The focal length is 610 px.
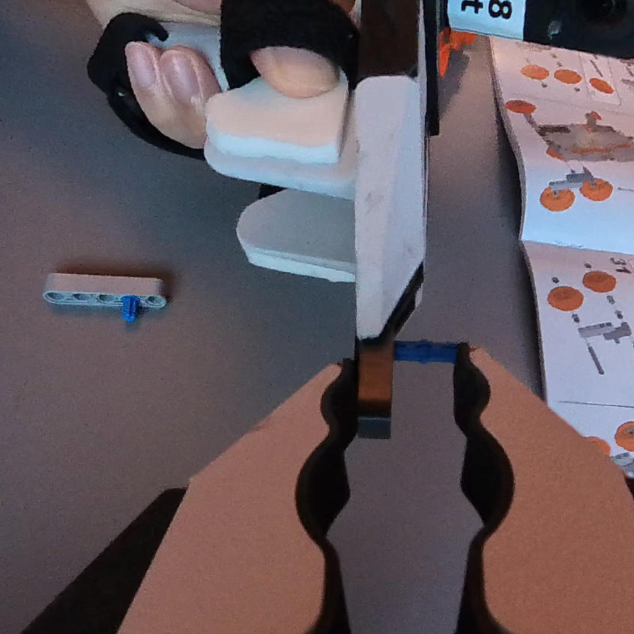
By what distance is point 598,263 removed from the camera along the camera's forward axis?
265 millimetres

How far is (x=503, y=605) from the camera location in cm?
6.7

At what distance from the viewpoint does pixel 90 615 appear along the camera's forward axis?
7.4 cm

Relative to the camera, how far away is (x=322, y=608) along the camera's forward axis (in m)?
0.07

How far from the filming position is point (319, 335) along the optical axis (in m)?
0.24

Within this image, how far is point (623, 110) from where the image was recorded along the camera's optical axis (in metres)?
0.33

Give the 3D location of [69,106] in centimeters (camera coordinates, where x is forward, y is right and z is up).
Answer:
(28.9, -9.8, 8.3)

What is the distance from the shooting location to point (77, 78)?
298mm

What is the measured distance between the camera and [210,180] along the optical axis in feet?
0.90

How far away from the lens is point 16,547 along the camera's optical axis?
185 millimetres
